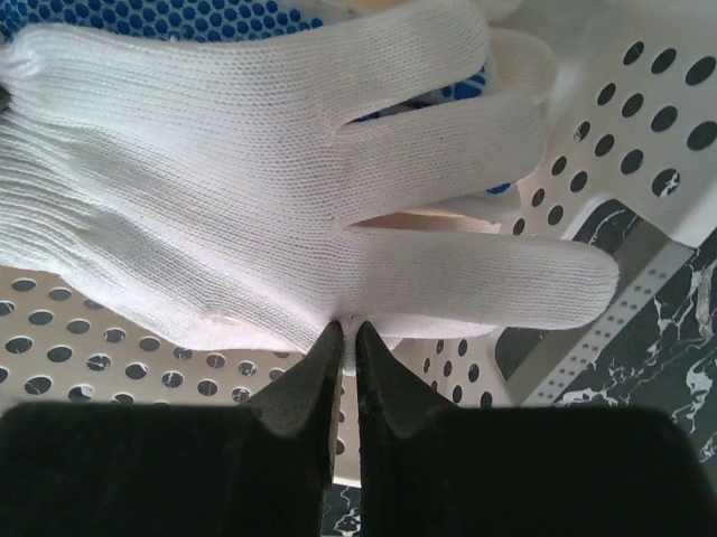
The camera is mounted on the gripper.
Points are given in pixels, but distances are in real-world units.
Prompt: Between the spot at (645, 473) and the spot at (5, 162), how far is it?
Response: approx. 17.6 cm

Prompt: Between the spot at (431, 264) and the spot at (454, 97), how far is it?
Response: approx. 5.1 cm

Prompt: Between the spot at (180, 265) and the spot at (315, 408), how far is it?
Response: approx. 9.0 cm

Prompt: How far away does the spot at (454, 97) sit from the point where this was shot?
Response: approx. 13.0 cm

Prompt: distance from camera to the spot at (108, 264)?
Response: approx. 14.5 cm

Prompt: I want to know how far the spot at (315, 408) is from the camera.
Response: approx. 7.5 cm

